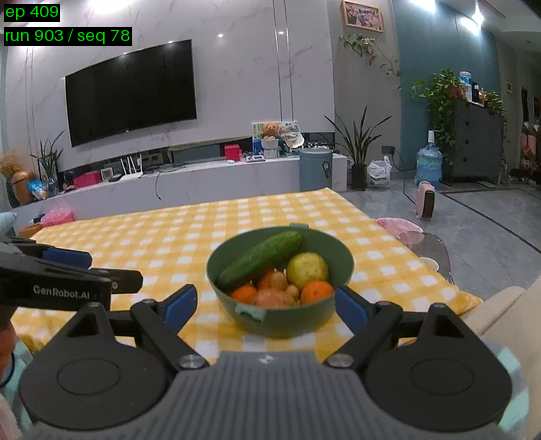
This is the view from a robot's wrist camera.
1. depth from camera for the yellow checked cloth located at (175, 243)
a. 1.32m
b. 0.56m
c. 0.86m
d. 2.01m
b
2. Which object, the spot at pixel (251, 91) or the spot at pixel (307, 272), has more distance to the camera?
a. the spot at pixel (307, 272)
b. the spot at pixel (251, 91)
b
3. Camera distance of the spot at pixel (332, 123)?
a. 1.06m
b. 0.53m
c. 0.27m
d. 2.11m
d
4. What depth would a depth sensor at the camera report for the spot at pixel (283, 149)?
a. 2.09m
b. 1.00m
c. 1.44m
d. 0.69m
a
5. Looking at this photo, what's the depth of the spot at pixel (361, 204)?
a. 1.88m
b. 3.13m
a
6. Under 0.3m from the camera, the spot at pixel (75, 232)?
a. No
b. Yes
a
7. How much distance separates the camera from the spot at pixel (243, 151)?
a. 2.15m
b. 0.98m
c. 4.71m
a
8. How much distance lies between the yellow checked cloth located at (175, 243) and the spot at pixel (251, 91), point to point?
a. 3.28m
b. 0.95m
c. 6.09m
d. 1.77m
d
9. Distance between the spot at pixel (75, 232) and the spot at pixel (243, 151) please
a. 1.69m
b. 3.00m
a
